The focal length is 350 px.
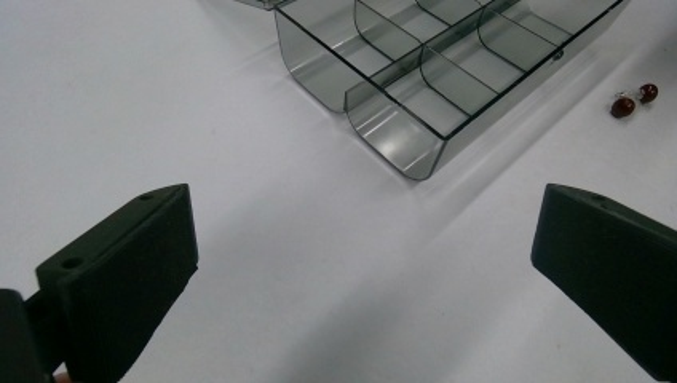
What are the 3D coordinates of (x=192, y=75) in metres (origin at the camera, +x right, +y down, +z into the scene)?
(-0.094, -0.075, 0.222)

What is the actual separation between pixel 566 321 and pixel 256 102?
0.645 feet

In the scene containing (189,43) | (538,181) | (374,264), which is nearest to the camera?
(374,264)

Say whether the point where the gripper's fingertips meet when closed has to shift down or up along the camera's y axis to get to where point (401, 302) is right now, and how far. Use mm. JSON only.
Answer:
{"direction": "down", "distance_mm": 42}

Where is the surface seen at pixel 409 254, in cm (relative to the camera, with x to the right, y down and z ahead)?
(3.4, 3.0, 16.5)

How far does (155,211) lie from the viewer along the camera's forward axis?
0.243ft

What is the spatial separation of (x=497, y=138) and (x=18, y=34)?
1.073 ft

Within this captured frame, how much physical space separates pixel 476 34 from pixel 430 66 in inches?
1.86

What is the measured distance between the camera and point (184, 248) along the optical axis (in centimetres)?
8.4

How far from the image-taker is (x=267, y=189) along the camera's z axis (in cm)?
18.2

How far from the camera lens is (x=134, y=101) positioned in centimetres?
21.1

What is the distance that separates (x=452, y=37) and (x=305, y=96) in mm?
105

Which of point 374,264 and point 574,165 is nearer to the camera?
point 374,264

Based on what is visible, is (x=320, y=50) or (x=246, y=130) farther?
(x=246, y=130)

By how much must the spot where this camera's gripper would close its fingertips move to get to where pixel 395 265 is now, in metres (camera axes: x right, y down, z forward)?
(0.017, 0.027, 0.049)

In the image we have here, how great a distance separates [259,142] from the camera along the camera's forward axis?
0.20 metres

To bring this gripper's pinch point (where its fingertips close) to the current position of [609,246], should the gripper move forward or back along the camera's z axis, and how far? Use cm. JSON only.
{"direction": "back", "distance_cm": 4.3}

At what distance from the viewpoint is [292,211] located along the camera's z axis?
0.576ft

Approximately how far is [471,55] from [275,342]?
0.21 meters

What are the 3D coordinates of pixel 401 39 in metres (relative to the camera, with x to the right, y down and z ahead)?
(0.044, -0.107, 0.241)

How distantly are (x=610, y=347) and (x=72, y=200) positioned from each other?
261mm

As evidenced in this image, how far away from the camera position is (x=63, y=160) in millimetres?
189

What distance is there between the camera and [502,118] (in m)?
0.21

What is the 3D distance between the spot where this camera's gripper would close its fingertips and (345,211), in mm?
63

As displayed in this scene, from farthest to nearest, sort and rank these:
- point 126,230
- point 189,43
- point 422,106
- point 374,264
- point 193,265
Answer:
point 189,43 → point 422,106 → point 374,264 → point 193,265 → point 126,230

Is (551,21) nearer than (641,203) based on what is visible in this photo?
No

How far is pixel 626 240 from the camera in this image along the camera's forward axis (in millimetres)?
67
